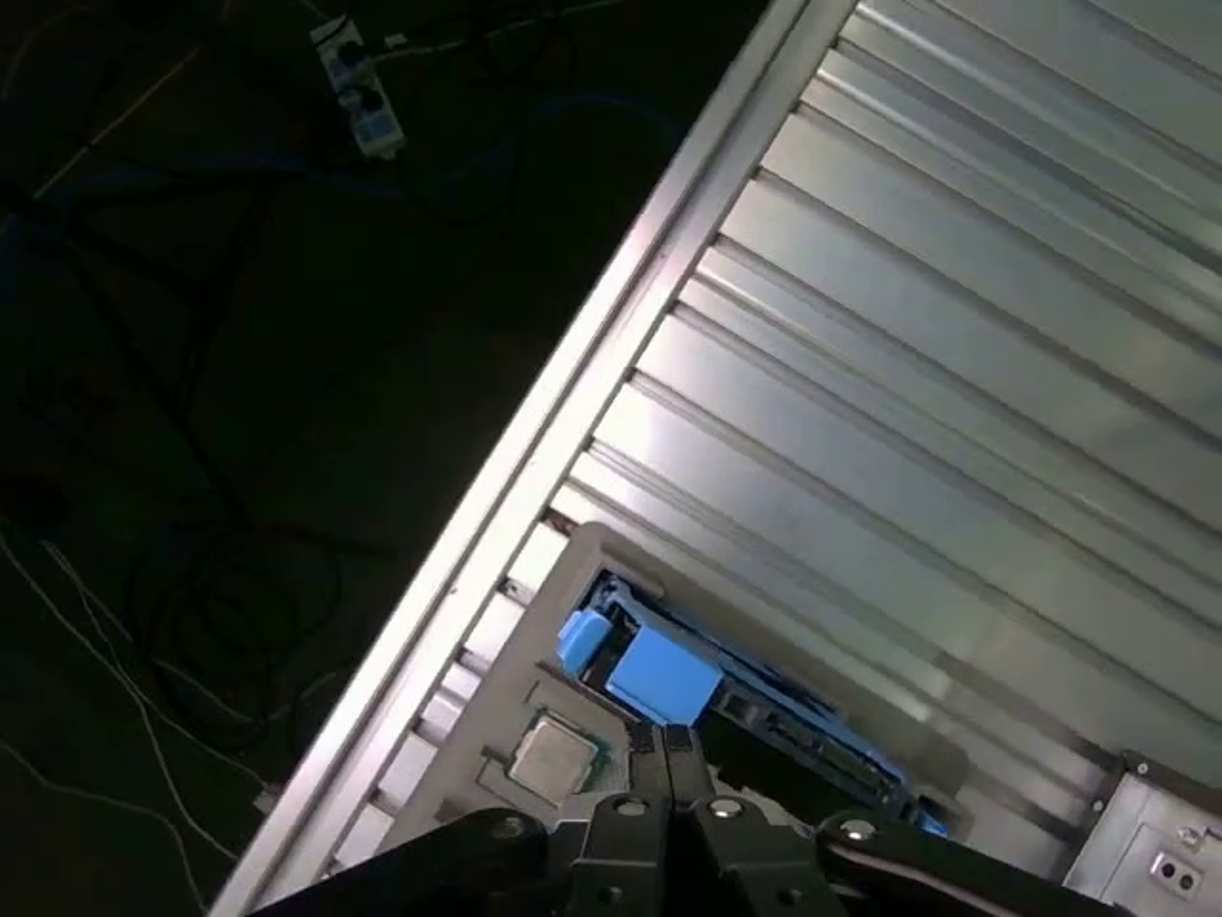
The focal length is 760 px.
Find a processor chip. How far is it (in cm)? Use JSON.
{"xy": [554, 759], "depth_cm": 34.2}
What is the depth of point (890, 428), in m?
0.369
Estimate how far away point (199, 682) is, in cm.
120.9
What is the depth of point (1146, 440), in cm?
36.7
